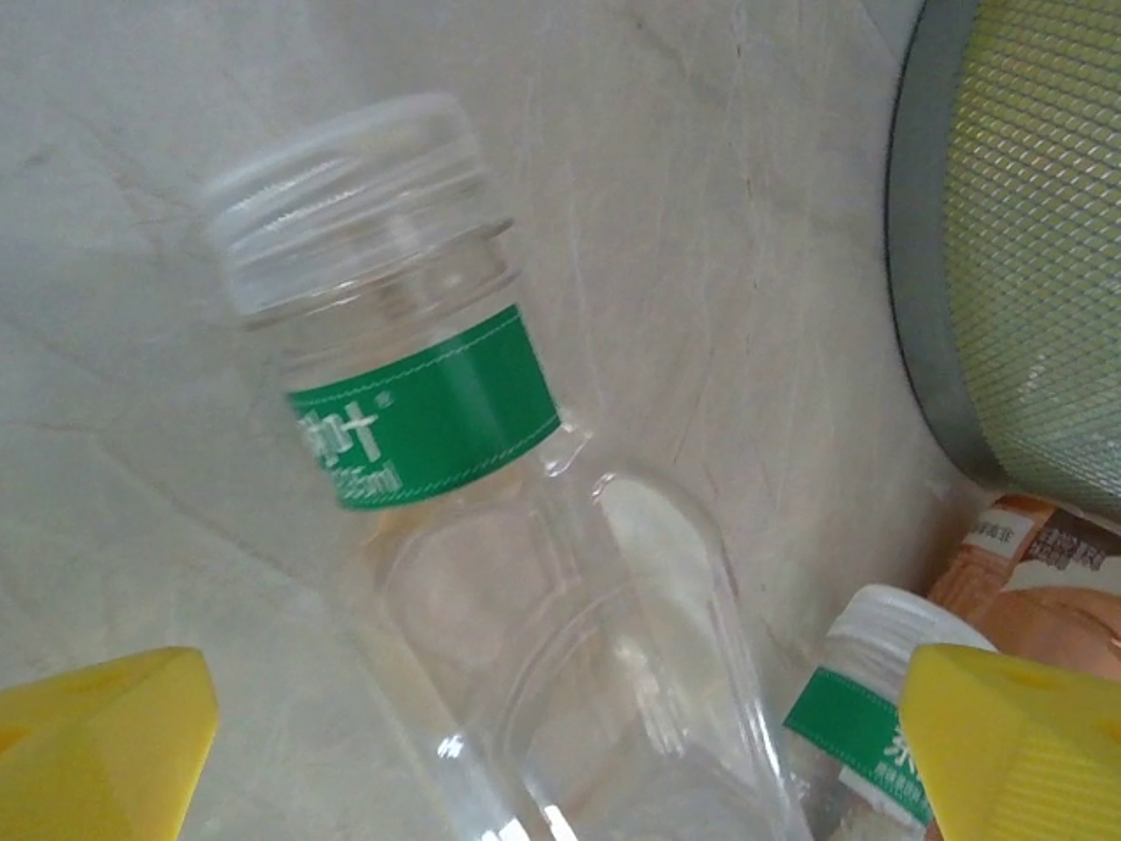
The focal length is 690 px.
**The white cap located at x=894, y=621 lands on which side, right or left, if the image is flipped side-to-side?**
left

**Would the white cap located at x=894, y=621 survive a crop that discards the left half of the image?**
yes

